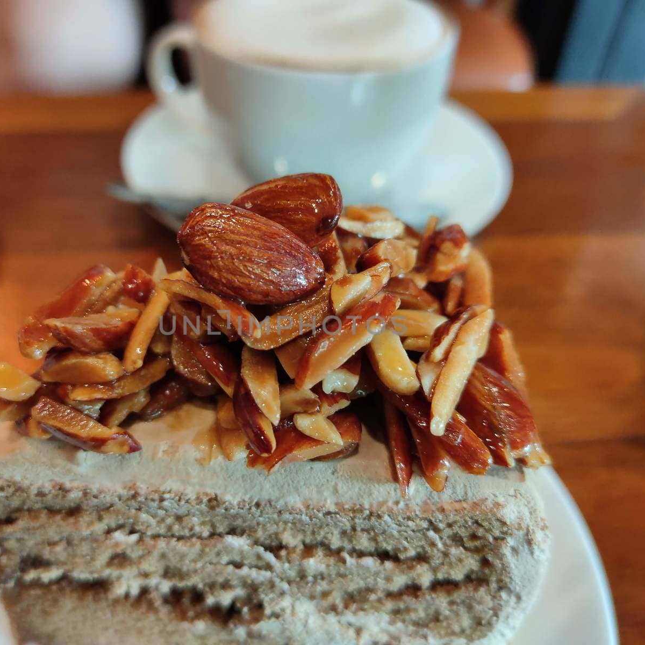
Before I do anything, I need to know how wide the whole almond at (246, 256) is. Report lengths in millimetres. Around 14mm, I'd say.
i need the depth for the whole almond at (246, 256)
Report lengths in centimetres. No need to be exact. About 15cm from the camera.
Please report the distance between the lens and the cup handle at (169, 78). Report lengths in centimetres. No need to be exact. It's roughly 32cm from the lens.
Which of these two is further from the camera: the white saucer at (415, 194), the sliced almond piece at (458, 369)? I'd go with the white saucer.
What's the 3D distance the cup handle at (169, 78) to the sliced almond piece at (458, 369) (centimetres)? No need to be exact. 20cm
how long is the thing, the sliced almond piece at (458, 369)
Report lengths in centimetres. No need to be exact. About 2cm, I think.
